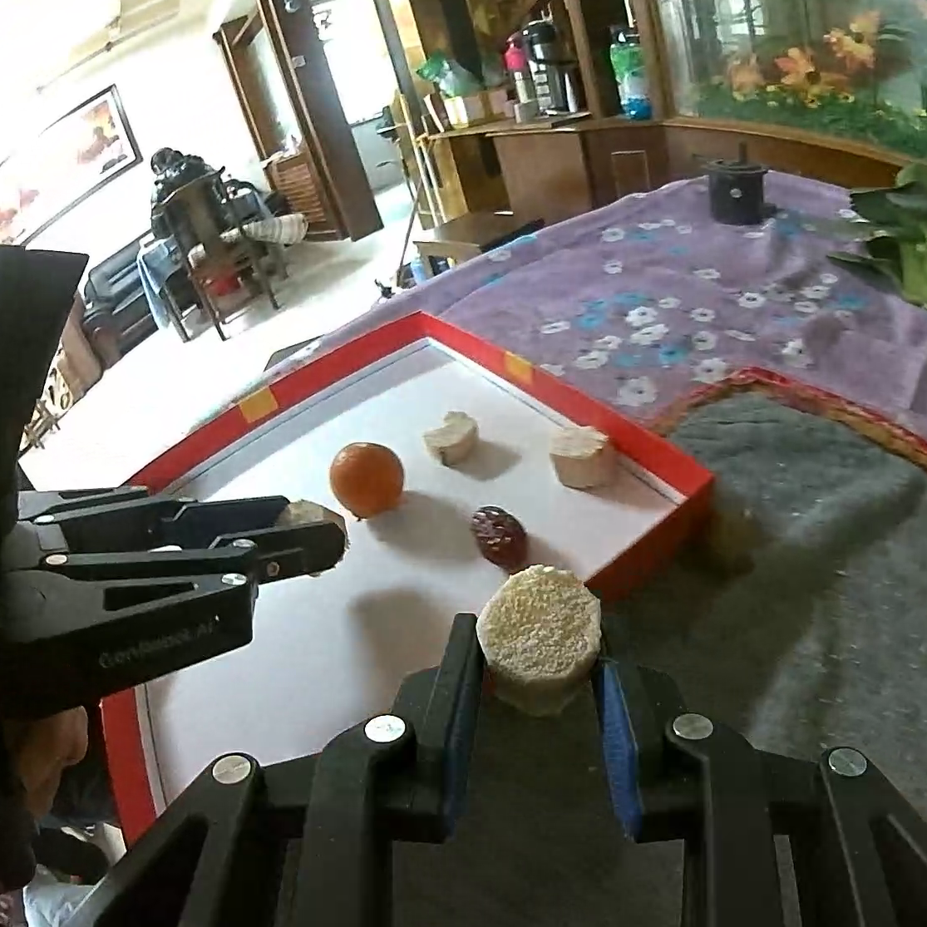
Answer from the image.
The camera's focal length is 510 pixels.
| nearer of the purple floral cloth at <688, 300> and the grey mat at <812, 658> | the grey mat |
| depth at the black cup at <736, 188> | 41.1cm |
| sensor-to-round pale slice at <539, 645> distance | 10.3cm |
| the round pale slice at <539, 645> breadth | 2.6cm |
